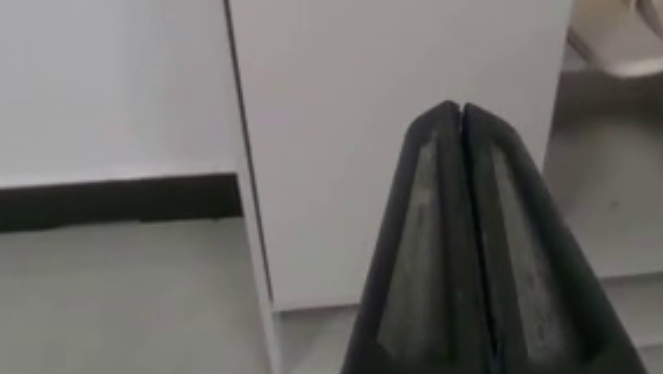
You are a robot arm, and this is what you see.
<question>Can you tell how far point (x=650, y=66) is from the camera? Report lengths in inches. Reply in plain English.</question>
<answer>23.9 in, roughly.</answer>
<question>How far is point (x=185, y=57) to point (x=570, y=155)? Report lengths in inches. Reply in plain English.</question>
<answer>I'd say 17.5 in.</answer>
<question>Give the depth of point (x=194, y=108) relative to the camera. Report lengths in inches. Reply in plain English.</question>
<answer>I'd say 35.3 in.</answer>
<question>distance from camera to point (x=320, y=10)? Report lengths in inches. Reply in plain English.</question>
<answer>Close to 21.2 in.</answer>
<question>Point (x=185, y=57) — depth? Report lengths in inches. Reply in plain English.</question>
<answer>Estimated at 33.6 in.</answer>
